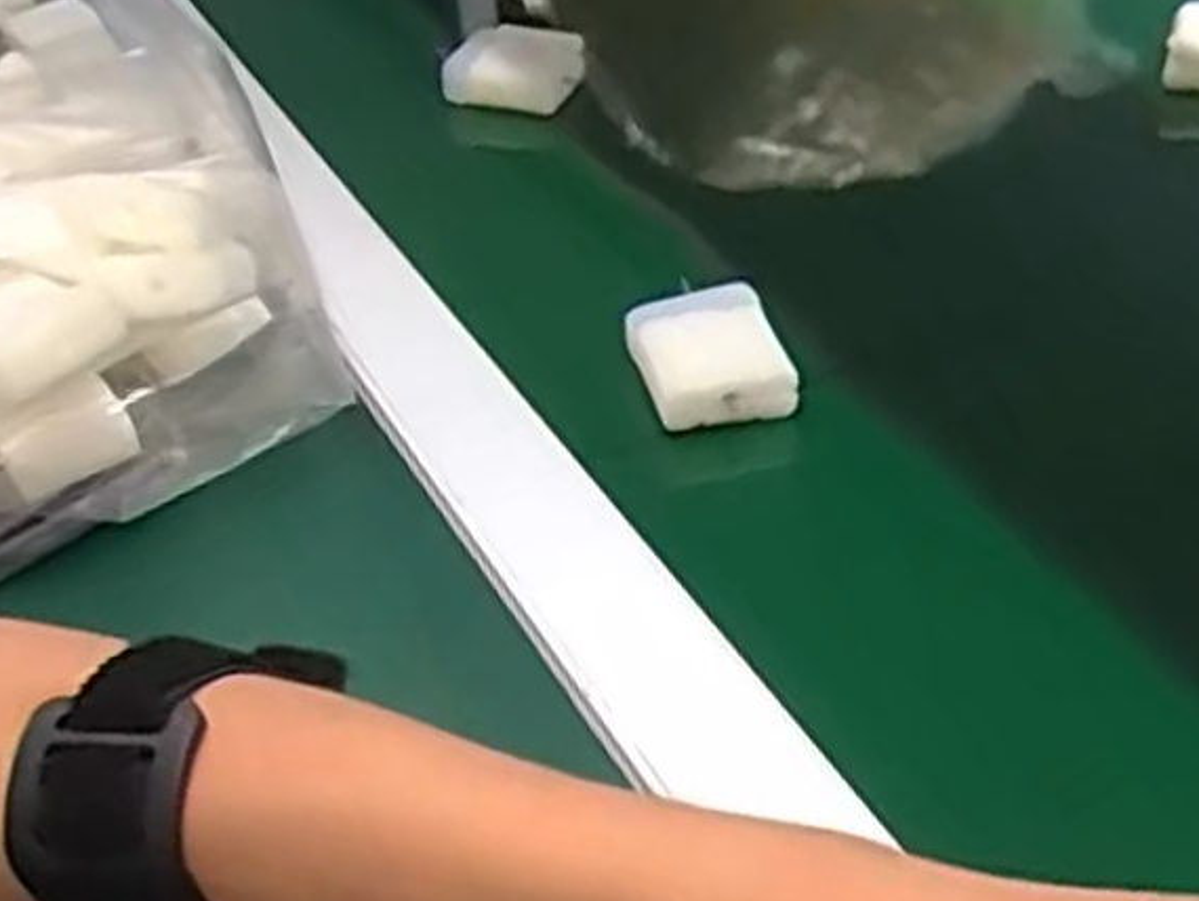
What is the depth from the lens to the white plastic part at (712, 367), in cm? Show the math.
Edges: (644, 390), (787, 351)
Real span parallel to the image plane ~ 4.6 cm
Apparent span = sqrt((787 - 644)**2 + (390 - 351)**2) = 148 px
Focal length ~ 1510 px
Depth = focal length * real span / apparent span = 1510 * 4.6 / 148 = 46.9 cm
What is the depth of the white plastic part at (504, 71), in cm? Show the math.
Edges: (443, 61), (585, 79)
Real span parallel to the image plane ~ 6.0 cm
Apparent span = sqrt((585 - 443)**2 + (79 - 61)**2) = 143 px
Depth = focal length * real span / apparent span = 1510 * 6.0 / 143 = 63.4 cm
